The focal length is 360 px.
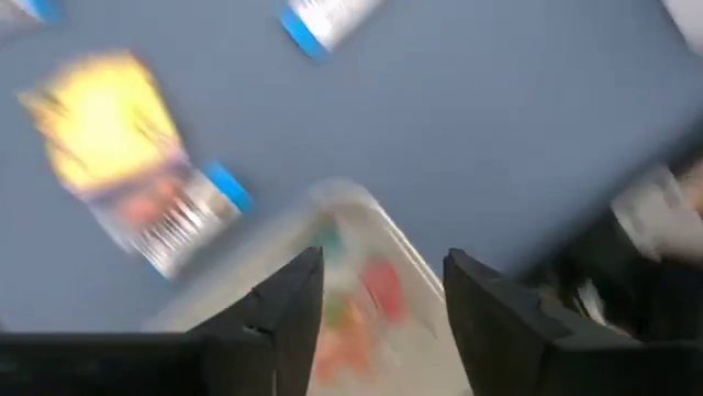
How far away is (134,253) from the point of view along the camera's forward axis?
254 millimetres

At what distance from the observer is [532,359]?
62mm

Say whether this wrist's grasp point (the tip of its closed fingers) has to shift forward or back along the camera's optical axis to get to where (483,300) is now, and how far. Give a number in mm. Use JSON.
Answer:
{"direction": "back", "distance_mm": 31}

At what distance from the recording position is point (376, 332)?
253 mm

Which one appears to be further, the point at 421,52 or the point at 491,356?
the point at 421,52

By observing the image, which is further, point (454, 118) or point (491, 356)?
point (454, 118)

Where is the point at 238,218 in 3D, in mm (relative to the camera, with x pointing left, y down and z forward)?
(83, 13, 257)

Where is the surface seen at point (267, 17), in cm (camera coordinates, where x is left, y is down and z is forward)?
(6.1, -12.8, 24.8)

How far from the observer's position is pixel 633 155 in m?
0.268

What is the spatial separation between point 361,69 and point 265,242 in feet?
0.468

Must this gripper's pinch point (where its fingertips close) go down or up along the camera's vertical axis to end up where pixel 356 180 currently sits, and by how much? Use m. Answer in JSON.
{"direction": "up", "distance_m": 0.032}

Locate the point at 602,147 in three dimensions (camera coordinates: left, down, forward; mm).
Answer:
(-189, -40, 267)

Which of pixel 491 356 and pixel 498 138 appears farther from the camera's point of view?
pixel 498 138

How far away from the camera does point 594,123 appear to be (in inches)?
10.44

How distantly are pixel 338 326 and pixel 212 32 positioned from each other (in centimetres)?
22.4

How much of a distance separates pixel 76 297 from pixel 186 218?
10.7 cm

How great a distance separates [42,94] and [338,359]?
275mm

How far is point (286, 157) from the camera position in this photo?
25.5 centimetres

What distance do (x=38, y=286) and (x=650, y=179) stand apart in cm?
44.7

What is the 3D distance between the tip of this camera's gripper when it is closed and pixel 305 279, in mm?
37

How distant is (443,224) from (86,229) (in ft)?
0.845

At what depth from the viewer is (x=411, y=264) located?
262 millimetres

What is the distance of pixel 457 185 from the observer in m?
0.263

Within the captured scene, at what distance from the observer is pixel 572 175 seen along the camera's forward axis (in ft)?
0.876

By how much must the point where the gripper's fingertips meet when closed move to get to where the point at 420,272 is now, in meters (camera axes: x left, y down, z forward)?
(-0.038, 0.035, 0.153)
